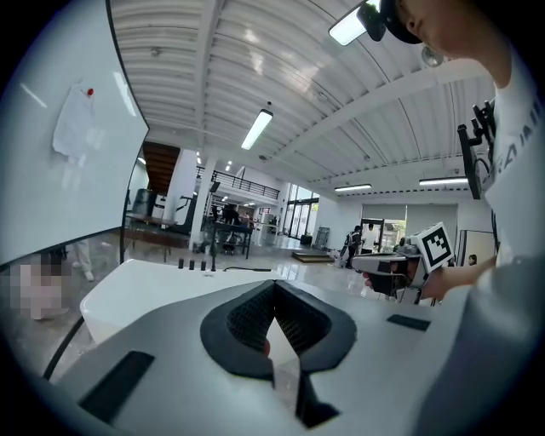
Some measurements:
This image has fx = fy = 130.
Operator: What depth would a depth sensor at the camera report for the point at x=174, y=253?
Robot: 2.51 metres
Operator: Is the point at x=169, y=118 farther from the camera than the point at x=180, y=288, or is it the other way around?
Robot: the point at x=169, y=118
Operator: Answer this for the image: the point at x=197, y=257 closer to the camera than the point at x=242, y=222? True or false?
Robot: true
